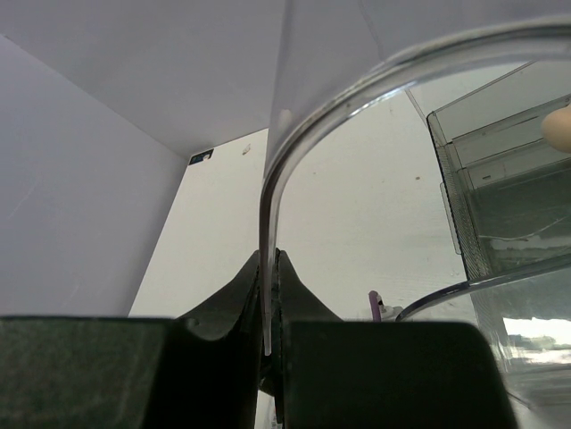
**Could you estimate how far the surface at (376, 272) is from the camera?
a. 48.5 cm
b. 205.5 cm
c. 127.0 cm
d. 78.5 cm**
a.

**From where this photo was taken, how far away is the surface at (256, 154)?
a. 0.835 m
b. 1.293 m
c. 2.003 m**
a.

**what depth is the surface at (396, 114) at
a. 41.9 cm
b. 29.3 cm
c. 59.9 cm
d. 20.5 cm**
c.

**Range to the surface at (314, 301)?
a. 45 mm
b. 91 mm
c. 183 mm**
b.

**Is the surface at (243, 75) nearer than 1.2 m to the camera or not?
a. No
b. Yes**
b.

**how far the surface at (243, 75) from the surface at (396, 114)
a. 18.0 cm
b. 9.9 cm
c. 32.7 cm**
c.

